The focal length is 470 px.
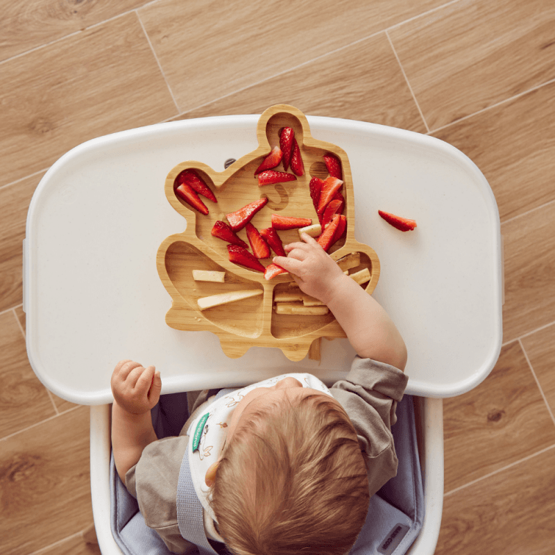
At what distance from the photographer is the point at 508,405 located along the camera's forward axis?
4.12 feet

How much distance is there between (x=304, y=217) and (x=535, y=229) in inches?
33.5

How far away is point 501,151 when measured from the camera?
1238 millimetres

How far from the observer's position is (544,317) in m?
1.25

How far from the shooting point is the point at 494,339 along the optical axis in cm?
76

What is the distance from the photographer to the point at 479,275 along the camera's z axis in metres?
0.75

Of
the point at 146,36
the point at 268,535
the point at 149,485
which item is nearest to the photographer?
the point at 268,535

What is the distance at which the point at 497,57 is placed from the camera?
1.22 metres

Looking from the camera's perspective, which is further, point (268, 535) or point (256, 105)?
point (256, 105)

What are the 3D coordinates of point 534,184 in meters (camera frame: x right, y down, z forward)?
(0.68, -0.25, 1.24)

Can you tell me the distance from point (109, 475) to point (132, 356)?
0.19 metres

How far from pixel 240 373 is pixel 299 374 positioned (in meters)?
0.09

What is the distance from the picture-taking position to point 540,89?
1.23 meters

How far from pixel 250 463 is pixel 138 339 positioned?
280 mm

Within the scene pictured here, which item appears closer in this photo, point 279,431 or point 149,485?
point 279,431

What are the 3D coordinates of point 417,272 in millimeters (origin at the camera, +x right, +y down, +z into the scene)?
(224, -8, 750)

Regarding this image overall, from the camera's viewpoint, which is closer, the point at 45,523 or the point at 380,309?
the point at 380,309

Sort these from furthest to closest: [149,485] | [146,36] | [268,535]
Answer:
[146,36] > [149,485] > [268,535]

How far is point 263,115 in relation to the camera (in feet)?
2.21

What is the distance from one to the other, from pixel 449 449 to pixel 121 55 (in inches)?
52.5

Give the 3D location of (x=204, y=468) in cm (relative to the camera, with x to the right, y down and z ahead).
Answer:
(-11, 28, 68)

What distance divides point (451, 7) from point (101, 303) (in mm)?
1139

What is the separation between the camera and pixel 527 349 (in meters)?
1.26
